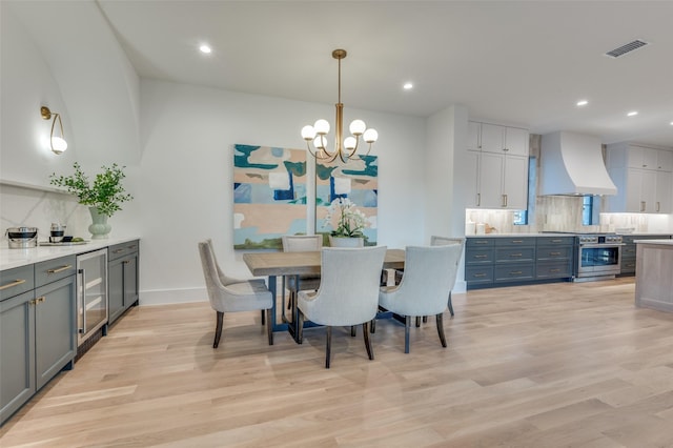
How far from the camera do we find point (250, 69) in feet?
12.2

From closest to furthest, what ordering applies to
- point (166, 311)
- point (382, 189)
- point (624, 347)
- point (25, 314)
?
point (25, 314) → point (624, 347) → point (166, 311) → point (382, 189)

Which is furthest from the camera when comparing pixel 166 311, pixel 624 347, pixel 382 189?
pixel 382 189

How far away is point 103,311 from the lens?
2.94 meters

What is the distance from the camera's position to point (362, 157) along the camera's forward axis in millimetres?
4941

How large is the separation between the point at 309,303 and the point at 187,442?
115 cm

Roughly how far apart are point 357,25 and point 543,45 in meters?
1.82

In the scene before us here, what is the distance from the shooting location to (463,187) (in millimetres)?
4891

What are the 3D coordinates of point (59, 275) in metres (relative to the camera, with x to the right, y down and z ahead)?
(-1.85, 0.34, 2.16)

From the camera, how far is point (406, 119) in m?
5.33

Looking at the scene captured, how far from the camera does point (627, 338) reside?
10.3ft

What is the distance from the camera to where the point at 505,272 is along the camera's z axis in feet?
17.5

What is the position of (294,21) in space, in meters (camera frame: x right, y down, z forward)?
(-0.36, -1.74, 2.79)

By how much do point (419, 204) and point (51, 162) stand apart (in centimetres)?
478

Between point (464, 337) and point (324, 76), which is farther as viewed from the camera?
point (324, 76)

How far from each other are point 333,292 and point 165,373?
1.35 metres

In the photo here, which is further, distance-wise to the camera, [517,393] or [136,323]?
[136,323]

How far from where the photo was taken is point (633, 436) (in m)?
1.72

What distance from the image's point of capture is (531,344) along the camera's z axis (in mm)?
2961

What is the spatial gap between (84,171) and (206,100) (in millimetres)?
1676

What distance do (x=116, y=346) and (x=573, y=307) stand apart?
17.0ft

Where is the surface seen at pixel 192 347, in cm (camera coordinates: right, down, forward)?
(-124, 107, 281)

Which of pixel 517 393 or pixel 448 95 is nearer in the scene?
pixel 517 393
